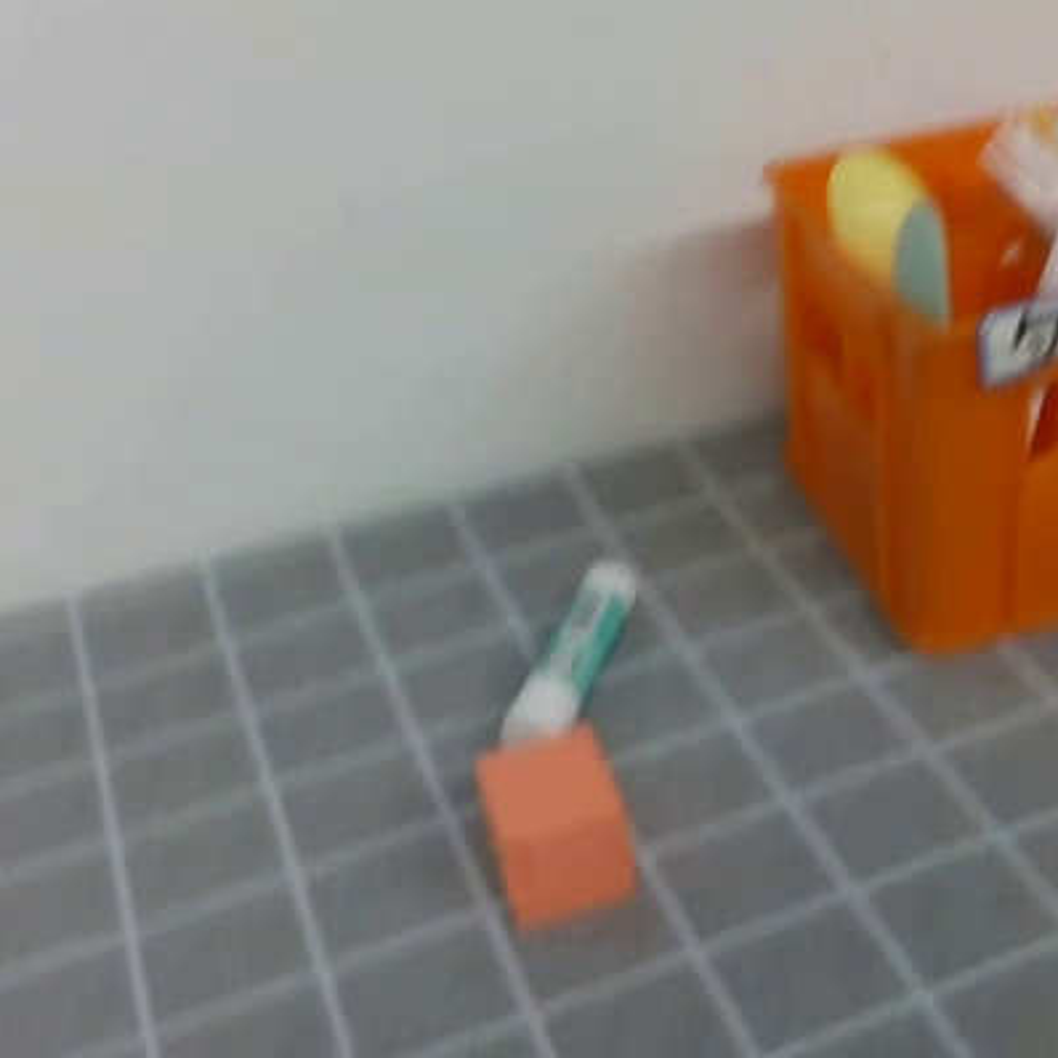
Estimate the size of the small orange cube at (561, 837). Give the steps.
Real span ≈ 5.0 cm
Edges: (533, 742), (583, 911)
Span in pixels = √((583 − 533)² + (911 − 742)²) = 176 px
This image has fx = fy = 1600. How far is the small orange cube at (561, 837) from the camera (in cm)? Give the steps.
Depth = focal length × real span / span in pixels = 1600 × 5.0 / 176 = 45.5 cm
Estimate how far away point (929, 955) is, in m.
0.45
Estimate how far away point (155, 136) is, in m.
0.55
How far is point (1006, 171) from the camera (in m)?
0.56
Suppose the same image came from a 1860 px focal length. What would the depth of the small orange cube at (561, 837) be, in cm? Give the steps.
Depth = focal length × real span / span in pixels = 1860 × 5.0 / 176 = 52.8 cm
